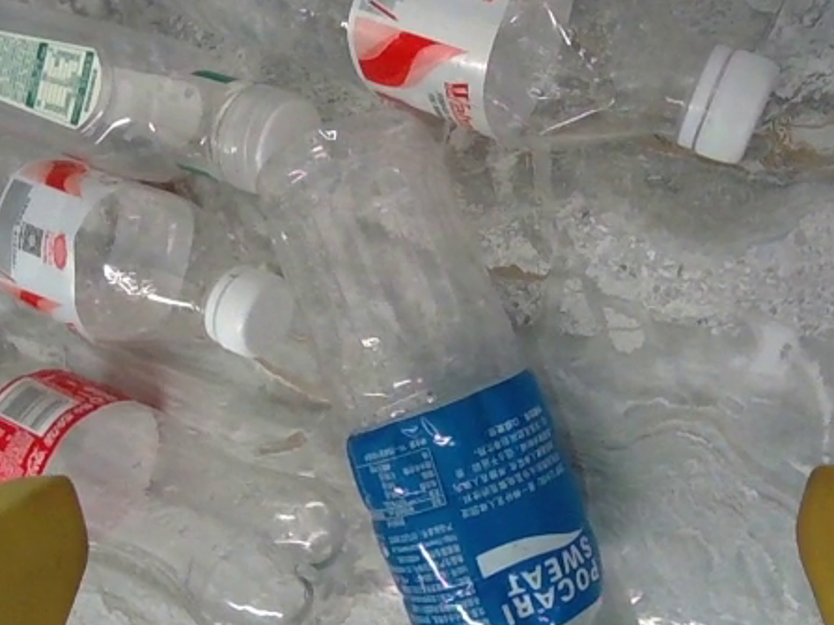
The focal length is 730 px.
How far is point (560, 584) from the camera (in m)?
0.205
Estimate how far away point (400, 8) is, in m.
0.216
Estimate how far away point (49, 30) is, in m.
0.289
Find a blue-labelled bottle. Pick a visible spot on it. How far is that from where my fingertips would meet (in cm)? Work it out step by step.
Where the fingertips would meet: at (443, 508), depth ≈ 9.3 cm
Blue-labelled bottle: at (480, 530), depth ≈ 20.3 cm
Ahead = object depth − fingertip depth = 20.3 − 9.3 = 11.0 cm
Right of the fingertips ≈ 1.2 cm
Down from the fingertips ≈ 4.8 cm
Distance = √(ahead² + right² + down²) = √(11.0² + 1.2² + 4.8²) = 12.1 cm
